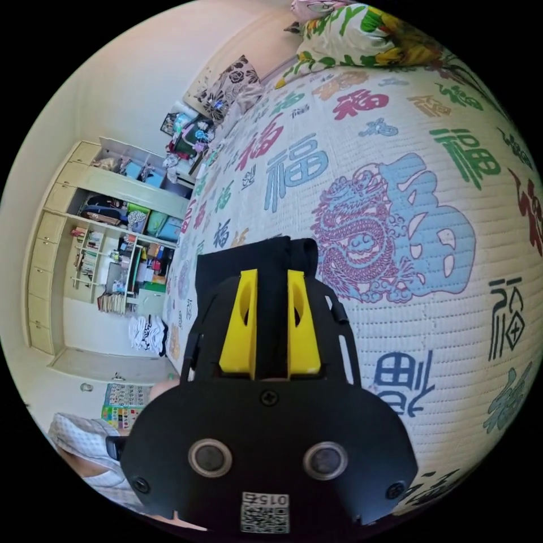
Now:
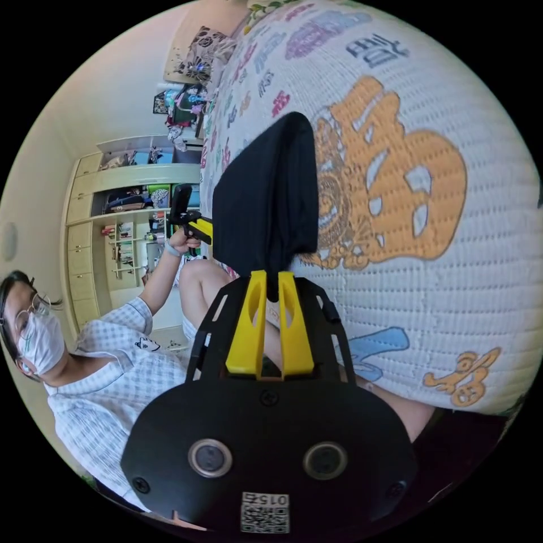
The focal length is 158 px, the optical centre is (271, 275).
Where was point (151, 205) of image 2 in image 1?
[125, 224]
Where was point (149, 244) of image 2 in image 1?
[112, 264]
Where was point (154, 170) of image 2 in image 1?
[140, 189]
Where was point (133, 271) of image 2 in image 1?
[90, 286]
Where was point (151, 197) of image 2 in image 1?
[128, 217]
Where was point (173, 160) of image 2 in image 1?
[161, 186]
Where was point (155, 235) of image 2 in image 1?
[121, 257]
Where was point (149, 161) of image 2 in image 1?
[139, 177]
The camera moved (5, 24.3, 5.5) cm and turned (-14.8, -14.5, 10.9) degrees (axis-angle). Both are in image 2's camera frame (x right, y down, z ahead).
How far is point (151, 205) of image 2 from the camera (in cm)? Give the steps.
In image 1: (125, 224)
Lens distortion: too large to triangulate
Depth by eye: about 183.8 cm
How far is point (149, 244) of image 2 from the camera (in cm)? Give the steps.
In image 1: (112, 264)
Lens distortion: too large to triangulate
Depth by eye: about 207.6 cm
